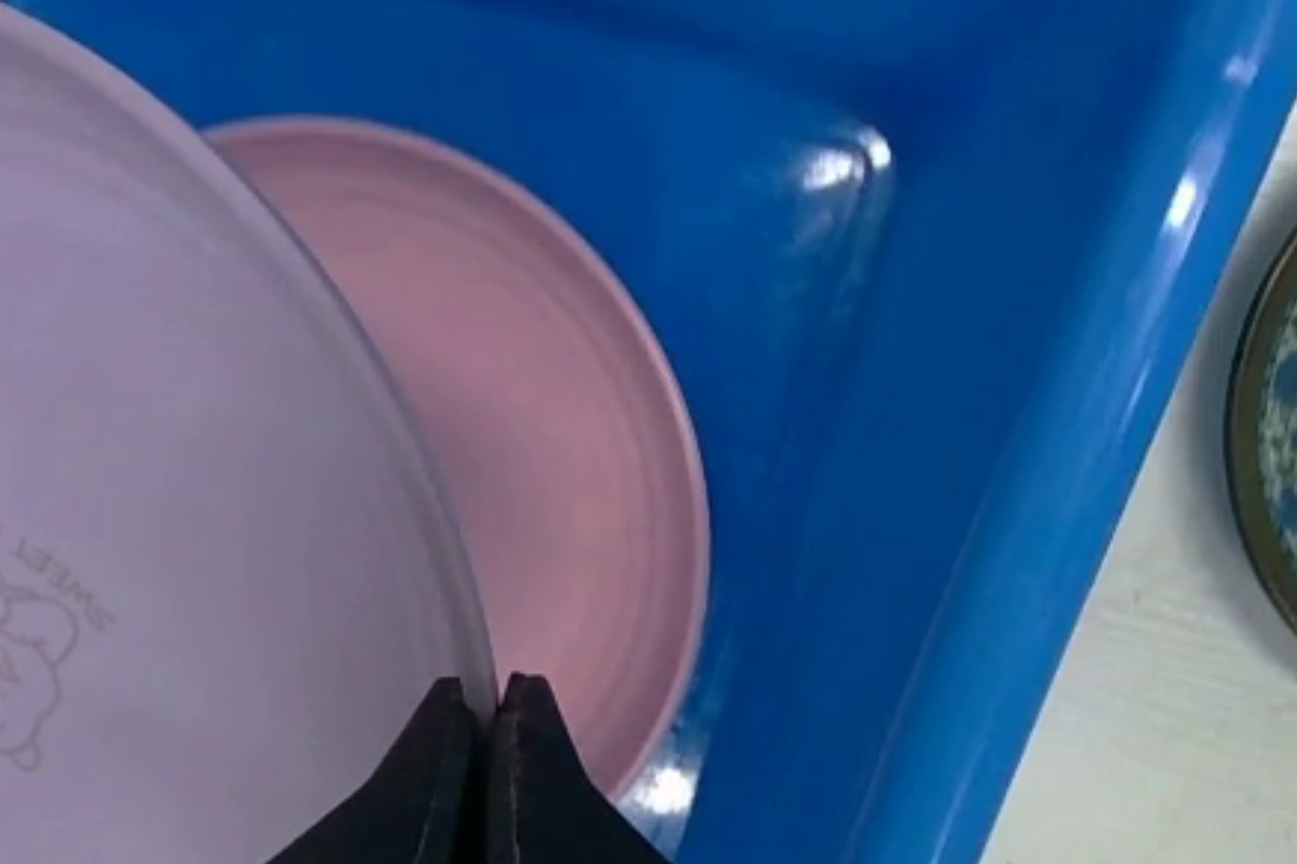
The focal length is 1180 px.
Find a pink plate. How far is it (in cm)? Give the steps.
Location: (526, 363)
Edges: (367, 122), (682, 695)
Span in the image = sqrt((682 - 367)^2 + (695 - 122)^2) = 654 px
Physical span: about 15.1 cm
Distance = focal length * physical span / span in the image = 1180 * 15.1 / 654 = 27.2 cm
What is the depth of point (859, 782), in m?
0.20
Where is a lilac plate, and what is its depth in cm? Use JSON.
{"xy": [28, 568], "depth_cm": 16.9}
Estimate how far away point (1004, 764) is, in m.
0.17
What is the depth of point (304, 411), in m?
0.15
